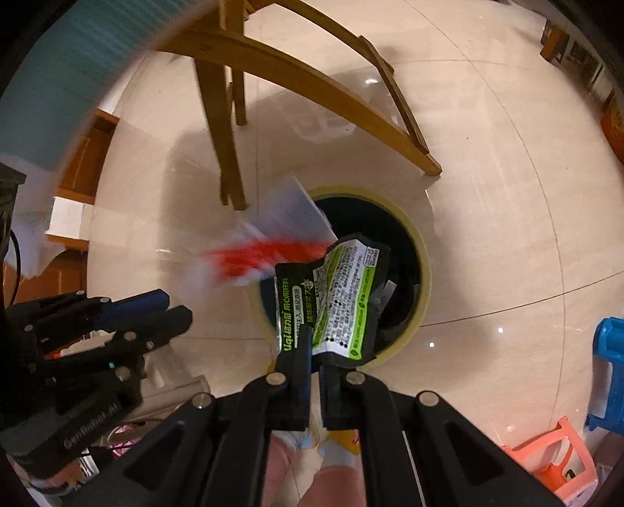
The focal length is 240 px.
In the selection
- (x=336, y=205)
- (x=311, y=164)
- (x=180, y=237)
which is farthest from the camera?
(x=180, y=237)

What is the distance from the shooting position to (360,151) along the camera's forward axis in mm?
520

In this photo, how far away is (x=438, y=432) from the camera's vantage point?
0.160ft

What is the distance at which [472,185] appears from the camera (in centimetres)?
42.6

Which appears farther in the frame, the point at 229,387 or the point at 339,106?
the point at 229,387

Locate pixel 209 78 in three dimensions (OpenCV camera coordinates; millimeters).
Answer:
(-110, -202, 175)

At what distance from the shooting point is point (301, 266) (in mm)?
144

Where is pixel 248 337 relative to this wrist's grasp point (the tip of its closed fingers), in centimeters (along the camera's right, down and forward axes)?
(-17.2, 14.7, 46.7)

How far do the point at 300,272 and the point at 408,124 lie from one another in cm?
37.4

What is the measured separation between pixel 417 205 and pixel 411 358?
0.329 meters

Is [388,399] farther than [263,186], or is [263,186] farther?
[263,186]

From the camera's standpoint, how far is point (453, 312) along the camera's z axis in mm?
430

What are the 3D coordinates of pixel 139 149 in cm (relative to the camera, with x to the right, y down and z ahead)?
(-97.1, -66.7, 94.3)

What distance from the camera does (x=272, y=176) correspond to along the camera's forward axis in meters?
0.595

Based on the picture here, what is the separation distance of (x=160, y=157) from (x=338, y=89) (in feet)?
3.246

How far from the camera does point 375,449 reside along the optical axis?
4.6 cm

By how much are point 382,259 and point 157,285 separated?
87.3cm

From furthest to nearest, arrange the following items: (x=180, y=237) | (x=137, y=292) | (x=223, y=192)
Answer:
(x=137, y=292)
(x=180, y=237)
(x=223, y=192)

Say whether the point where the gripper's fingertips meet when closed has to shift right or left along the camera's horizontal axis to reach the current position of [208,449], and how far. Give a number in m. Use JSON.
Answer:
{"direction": "left", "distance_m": 0.032}

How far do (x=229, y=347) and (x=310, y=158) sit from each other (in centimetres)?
55.4

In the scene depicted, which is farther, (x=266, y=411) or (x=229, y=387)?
(x=229, y=387)

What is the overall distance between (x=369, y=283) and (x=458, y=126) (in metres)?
0.585

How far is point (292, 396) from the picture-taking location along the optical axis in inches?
2.91

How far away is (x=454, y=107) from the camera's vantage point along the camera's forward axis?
0.434 m

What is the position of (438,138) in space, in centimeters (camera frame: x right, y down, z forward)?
(30.3, -31.3, 45.2)

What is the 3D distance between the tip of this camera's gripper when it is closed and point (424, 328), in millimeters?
403

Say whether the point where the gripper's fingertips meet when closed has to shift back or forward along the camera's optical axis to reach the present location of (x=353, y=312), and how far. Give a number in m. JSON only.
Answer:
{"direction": "back", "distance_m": 0.020}
